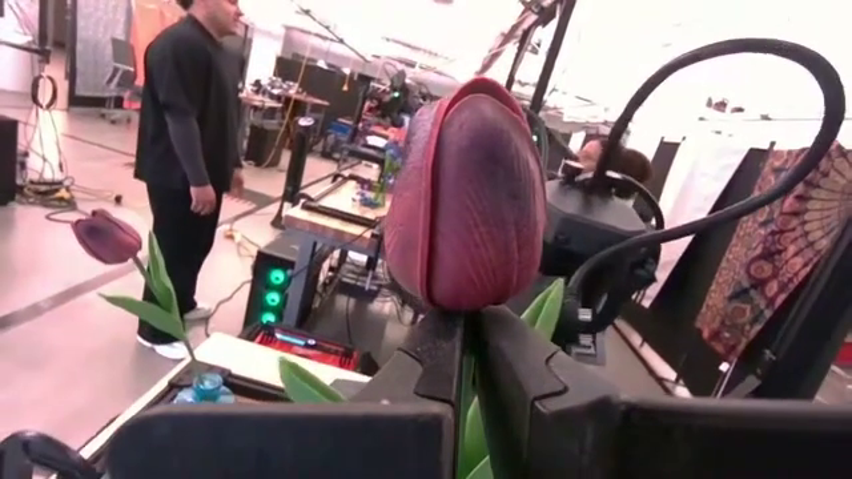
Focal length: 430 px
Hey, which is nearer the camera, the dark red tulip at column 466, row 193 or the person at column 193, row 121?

dark red tulip

